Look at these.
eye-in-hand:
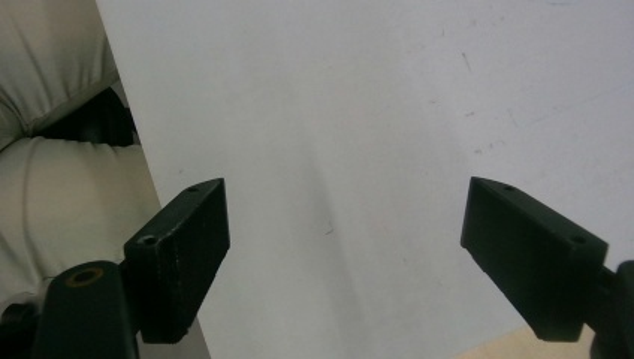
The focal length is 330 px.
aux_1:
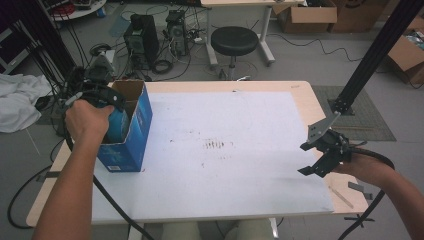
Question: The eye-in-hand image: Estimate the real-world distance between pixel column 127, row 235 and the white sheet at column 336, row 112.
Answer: 264 millimeters

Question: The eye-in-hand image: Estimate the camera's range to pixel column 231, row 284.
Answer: 210 millimeters

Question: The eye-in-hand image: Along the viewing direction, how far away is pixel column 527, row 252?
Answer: 78 millimeters

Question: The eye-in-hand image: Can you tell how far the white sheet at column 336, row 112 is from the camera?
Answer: 226 millimeters

